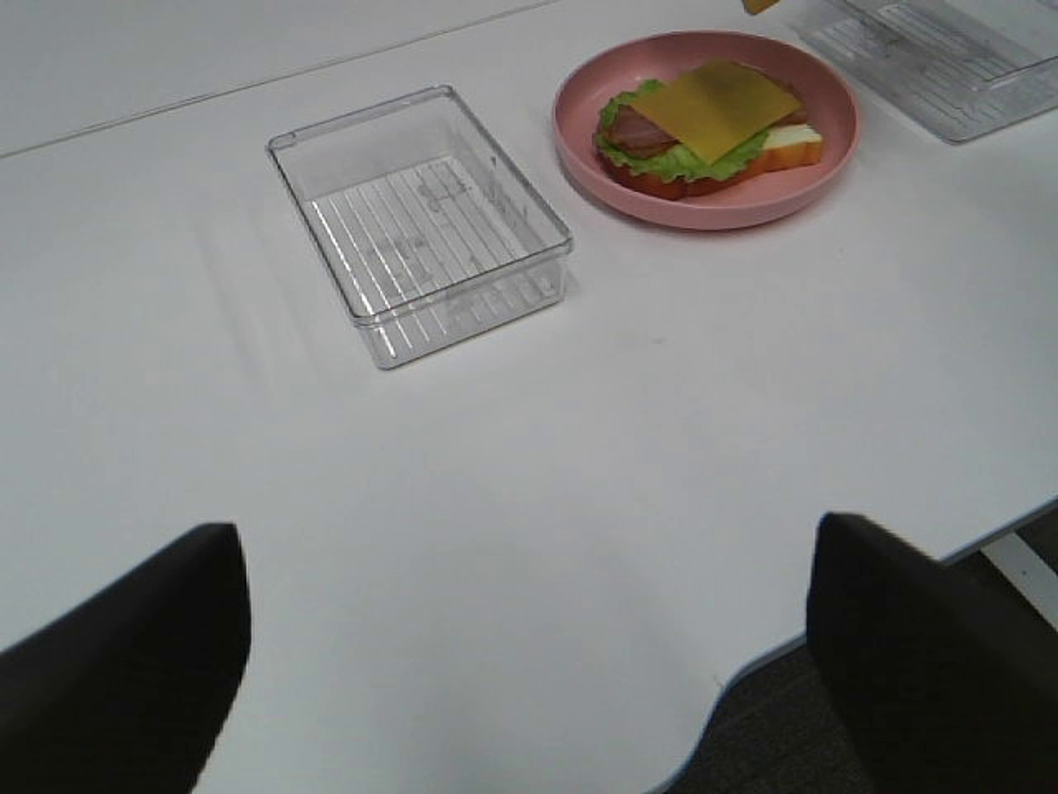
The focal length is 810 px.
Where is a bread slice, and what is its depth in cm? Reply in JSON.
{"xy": [791, 144], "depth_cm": 54.6}
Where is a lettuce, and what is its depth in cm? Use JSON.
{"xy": [673, 164], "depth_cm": 53.3}
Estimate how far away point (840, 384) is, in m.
0.446
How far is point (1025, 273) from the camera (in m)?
0.493
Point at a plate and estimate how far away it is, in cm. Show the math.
Pixel: (762, 199)
Opposite edges: (554, 130), (858, 130)
Apparent size = 858 - 554 = 304 px
Real size ≈ 20.3 cm
Distance = focal length × real size / apparent size = 810 × 20.3 / 304 = 54.1 cm
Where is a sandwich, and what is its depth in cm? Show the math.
Pixel: (700, 133)
Opposite edges: (600, 158), (801, 101)
Apparent size = √((801 - 600)² + (158 - 101)²) = 209 px
Real size ≈ 14.3 cm
Distance = focal length × real size / apparent size = 810 × 14.3 / 209 = 55.4 cm
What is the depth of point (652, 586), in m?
0.376
